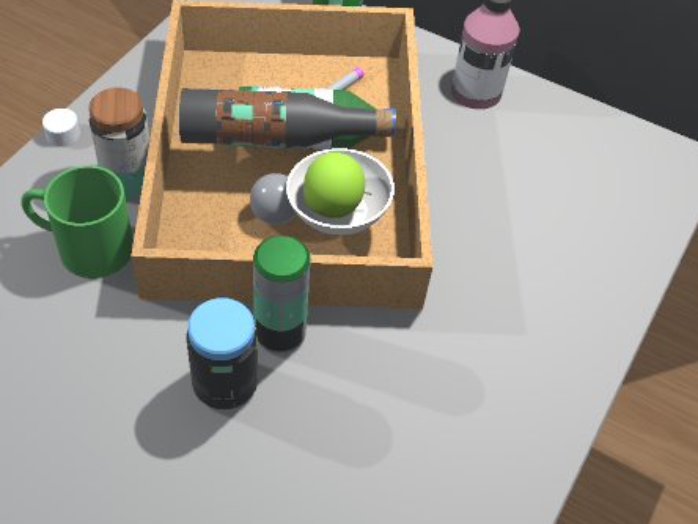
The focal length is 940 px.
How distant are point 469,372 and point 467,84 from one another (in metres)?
0.386

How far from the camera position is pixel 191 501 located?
85.8 centimetres

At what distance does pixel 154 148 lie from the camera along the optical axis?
39.88 inches

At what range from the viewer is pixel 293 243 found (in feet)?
2.870

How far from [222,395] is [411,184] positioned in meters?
0.331

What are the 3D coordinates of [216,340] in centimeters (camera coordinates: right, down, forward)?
(-11.9, 7.0, 83.7)

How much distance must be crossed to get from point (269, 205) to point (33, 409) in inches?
12.64

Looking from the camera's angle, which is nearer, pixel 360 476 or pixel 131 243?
pixel 360 476

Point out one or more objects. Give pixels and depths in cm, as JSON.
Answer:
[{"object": "can", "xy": [280, 293], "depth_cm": 86.8}, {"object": "jar", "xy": [120, 136], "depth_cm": 98.1}, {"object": "bottle", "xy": [486, 52], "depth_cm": 111.7}]

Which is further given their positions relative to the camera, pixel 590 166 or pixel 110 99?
pixel 590 166

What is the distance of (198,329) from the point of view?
843 millimetres

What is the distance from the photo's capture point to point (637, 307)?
1.025 meters

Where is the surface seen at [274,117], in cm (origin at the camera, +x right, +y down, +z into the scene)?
(-8.0, -15.6, 101.1)

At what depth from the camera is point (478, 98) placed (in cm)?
117.4

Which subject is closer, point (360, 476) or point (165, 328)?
point (360, 476)

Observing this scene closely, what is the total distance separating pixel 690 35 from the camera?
1.301m

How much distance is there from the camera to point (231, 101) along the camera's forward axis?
1.011m

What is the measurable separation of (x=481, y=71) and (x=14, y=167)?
56.5 centimetres
